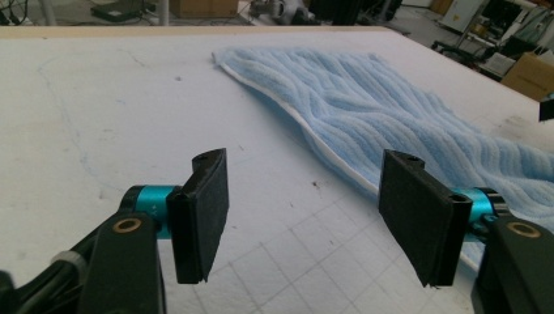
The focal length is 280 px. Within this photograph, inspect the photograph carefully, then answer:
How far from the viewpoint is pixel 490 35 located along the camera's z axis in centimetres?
320.3

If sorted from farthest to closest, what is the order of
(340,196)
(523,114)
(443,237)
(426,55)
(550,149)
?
(426,55)
(523,114)
(550,149)
(340,196)
(443,237)

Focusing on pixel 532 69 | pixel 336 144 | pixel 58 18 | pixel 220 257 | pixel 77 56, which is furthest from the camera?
pixel 532 69

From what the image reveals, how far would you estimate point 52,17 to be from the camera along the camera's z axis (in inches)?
52.39

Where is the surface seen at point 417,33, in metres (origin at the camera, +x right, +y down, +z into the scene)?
(1.610, -1.394, 3.194)

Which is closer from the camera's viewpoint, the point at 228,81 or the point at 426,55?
the point at 228,81

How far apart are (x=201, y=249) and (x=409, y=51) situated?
57.3 centimetres

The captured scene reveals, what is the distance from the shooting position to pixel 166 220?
0.239 feet

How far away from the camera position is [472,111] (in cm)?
36.9

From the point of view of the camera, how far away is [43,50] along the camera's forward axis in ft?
0.768

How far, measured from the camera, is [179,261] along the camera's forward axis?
0.072 meters

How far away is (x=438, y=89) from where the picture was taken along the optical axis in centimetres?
40.2

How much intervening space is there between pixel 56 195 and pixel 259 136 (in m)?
0.128

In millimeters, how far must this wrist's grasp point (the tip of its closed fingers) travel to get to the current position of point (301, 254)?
57

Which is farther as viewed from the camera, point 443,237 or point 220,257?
point 220,257

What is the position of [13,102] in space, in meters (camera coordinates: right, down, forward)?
(-0.169, -0.034, 0.181)

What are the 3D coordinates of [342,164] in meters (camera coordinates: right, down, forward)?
(0.047, 0.006, 0.199)

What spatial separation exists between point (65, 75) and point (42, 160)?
3.78 inches

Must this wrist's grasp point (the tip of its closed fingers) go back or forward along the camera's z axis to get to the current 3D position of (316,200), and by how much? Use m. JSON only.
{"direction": "forward", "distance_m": 0.067}

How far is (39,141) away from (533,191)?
0.344 metres

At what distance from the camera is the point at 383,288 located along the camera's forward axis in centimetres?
14.4

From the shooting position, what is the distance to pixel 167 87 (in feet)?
0.780

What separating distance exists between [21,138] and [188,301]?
0.453 feet

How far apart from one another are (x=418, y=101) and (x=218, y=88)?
22.9cm

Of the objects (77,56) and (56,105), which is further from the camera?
(77,56)

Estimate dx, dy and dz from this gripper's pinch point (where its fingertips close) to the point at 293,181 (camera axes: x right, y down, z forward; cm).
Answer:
(0.1, 1.0, 7.5)

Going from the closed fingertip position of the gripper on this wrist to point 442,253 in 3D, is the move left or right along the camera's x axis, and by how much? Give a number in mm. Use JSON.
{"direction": "right", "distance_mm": 30}
